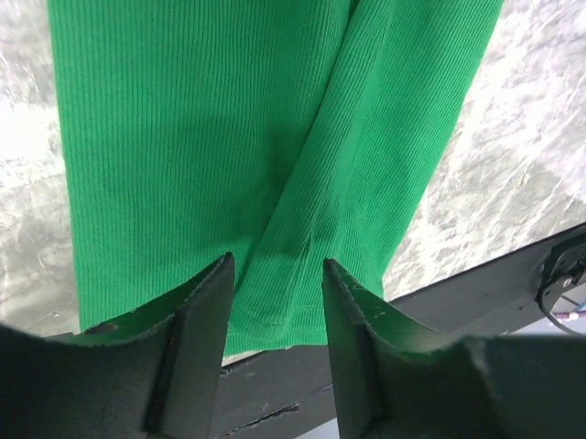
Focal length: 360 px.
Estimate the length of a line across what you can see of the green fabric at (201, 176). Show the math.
Physical span ≈ 16.7 cm
Edge pixels: (67, 176), (429, 176)
Span in pixels = 429 - 67 = 362 px
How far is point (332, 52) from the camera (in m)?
0.129
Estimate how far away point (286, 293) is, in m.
0.170
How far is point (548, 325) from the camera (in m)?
0.422
